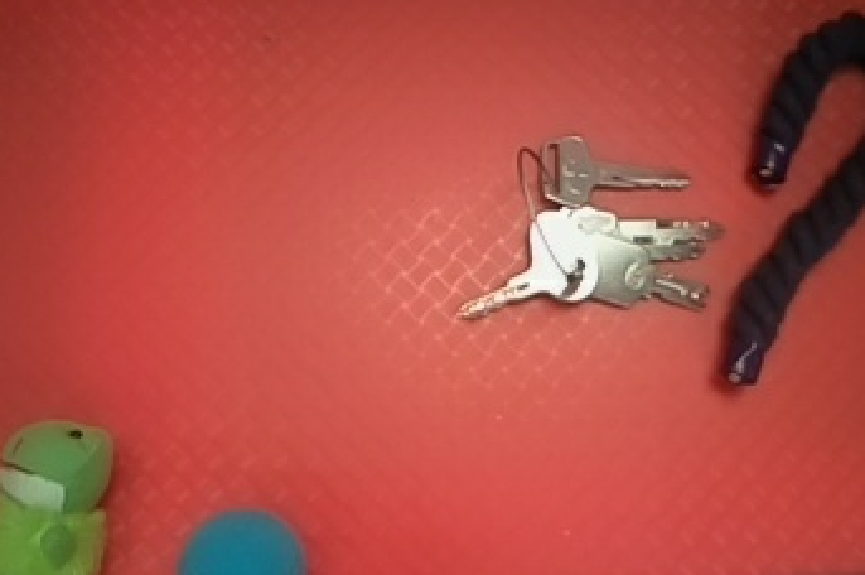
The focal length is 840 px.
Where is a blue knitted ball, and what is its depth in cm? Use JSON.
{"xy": [240, 573], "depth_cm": 27.1}
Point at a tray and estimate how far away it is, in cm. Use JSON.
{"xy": [215, 132], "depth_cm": 32.1}
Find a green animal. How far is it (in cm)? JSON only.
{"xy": [44, 528], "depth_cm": 26.4}
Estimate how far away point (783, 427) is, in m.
0.305
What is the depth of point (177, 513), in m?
0.299
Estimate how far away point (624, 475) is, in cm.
30.3
